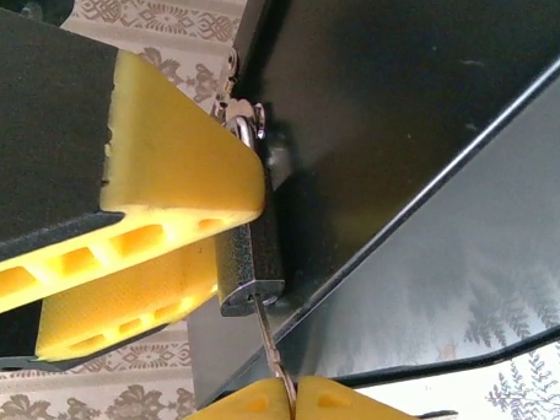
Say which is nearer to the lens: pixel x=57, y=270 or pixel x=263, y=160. pixel x=57, y=270
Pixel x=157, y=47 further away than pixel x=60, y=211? Yep
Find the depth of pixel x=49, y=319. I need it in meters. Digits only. 0.123
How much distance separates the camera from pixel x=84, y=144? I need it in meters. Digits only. 0.082
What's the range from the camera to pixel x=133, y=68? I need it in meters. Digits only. 0.091
